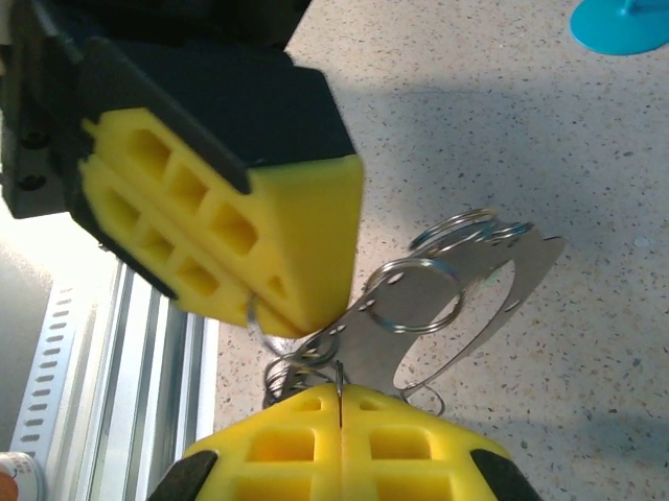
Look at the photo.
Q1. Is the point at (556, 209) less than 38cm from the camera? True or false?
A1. True

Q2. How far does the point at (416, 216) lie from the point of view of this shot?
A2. 29.0cm

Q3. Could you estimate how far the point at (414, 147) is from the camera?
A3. 31.6cm

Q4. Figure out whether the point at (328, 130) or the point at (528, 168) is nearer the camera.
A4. The point at (328, 130)

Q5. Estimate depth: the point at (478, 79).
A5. 32.6cm

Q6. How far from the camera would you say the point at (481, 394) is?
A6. 23.1cm

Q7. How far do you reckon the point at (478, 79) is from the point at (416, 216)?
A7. 13.2cm

